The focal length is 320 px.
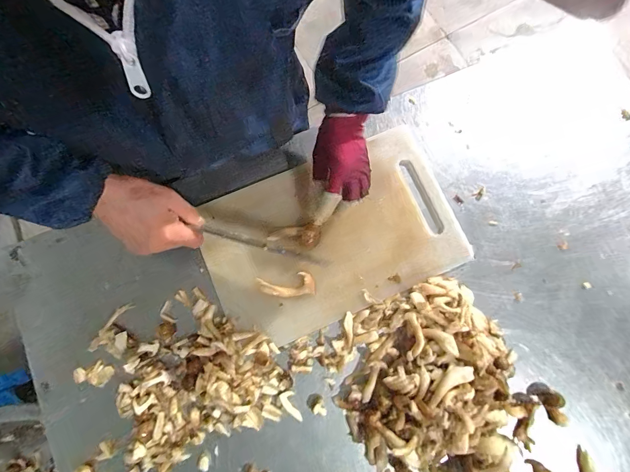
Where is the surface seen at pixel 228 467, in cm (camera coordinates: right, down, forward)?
(-11.9, 32.1, 44.1)

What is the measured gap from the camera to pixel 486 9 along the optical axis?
1.422 metres

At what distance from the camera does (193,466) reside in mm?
442

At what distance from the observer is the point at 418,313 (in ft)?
1.515

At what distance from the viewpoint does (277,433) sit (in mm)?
451

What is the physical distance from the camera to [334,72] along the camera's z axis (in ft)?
1.352

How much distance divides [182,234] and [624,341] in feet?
2.121

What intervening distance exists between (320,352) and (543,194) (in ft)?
1.481

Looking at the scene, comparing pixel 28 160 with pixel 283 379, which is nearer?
pixel 28 160

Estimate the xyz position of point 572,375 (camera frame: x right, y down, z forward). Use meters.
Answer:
(0.383, 0.207, 0.473)

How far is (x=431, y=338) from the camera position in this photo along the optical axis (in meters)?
0.458

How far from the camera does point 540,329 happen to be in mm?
486

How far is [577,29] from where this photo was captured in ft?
4.335

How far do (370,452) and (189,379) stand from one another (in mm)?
271

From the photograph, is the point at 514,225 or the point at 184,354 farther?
the point at 514,225

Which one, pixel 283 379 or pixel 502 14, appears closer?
pixel 283 379

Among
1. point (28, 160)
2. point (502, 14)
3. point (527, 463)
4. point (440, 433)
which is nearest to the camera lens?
point (28, 160)

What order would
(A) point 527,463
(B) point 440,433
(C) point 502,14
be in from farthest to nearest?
(C) point 502,14
(A) point 527,463
(B) point 440,433

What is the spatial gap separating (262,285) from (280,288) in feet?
0.087

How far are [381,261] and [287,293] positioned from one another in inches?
6.03

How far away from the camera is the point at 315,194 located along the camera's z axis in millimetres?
513

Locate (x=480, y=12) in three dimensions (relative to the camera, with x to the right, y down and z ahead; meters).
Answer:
(0.740, -1.003, 1.426)

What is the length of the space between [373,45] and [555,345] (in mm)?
499
